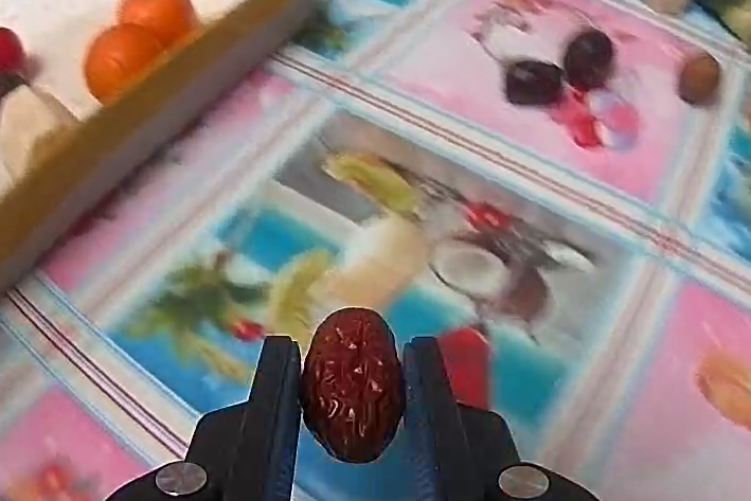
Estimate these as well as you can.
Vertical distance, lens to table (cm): 17.3
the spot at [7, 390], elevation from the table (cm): 0.0
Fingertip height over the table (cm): 5.2
